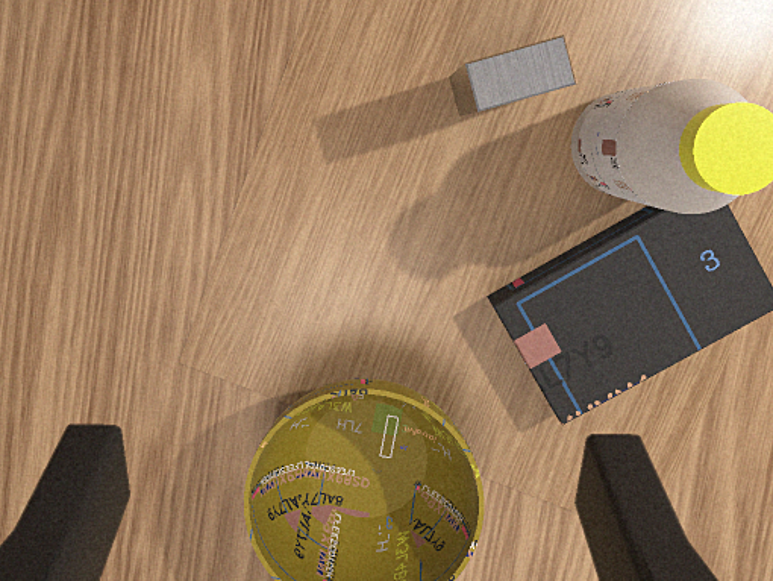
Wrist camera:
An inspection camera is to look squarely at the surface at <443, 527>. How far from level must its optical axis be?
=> 24 degrees.
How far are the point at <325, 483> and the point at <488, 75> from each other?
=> 22.3 cm.
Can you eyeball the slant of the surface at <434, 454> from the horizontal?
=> 48 degrees.
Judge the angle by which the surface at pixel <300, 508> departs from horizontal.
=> 54 degrees.
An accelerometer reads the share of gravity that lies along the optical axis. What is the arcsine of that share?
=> 79 degrees.
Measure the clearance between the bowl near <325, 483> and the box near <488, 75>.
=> 12.4 cm.
